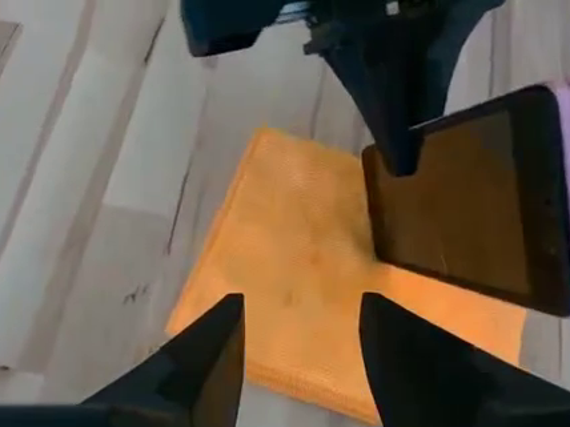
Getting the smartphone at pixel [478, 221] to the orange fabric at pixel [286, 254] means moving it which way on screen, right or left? Left
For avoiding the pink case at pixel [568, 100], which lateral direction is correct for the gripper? Left
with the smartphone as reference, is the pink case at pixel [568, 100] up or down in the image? Up
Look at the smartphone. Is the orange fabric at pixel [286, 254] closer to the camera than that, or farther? Farther
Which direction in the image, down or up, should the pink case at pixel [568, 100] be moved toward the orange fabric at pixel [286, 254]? Down
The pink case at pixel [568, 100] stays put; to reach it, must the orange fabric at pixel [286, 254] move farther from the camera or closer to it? Closer
